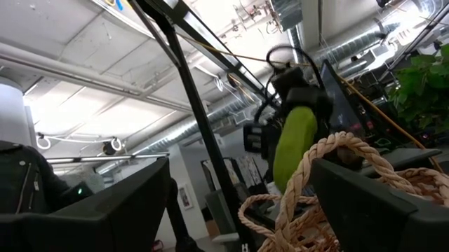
Along the gripper's pointing direction, would the basket near (419,181) lie beyond a 6 centimetres advance? Yes or no?
yes
how much sideways and how much vertical for the gripper to target the basket near (419,181)
(Unit: cm) Tell me briefly.
Translate 22.1 centimetres to the right and 9.7 centimetres down.
